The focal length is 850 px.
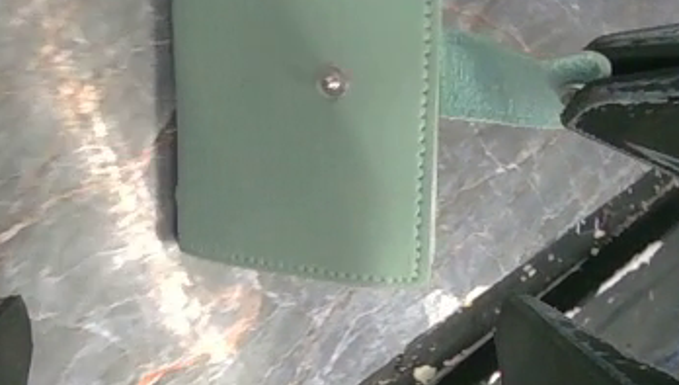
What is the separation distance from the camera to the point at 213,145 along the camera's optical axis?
0.765 feet

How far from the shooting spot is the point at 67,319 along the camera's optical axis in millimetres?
234

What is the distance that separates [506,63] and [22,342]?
118 mm

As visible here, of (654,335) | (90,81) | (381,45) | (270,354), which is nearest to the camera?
(381,45)

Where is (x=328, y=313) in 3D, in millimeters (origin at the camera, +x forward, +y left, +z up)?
(288, 4, -41)

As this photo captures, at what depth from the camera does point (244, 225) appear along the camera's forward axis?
23.3 cm

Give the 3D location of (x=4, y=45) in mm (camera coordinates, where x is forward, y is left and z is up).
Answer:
(213, 87, 38)

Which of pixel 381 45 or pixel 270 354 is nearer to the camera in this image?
pixel 381 45

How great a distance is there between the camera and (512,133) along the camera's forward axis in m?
0.323

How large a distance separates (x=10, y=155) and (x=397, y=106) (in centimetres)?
10.2

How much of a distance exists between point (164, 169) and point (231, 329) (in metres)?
0.058

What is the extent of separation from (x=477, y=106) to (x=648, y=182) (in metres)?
0.212

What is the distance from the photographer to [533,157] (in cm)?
33.3

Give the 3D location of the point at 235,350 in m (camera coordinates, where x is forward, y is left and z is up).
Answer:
(0.269, 0.034, -0.051)

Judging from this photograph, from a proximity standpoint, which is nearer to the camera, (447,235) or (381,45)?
(381,45)

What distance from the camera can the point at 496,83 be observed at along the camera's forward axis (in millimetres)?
194

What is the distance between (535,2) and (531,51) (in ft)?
0.058

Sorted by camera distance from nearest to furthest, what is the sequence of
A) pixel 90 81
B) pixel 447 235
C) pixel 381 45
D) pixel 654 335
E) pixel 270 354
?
pixel 381 45
pixel 90 81
pixel 270 354
pixel 447 235
pixel 654 335

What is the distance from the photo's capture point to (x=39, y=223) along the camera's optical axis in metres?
0.225

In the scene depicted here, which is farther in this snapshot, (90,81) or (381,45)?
(90,81)

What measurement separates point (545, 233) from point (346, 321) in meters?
0.098

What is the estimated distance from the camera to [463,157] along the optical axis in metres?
0.311

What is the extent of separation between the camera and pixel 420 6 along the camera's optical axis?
7.73 inches
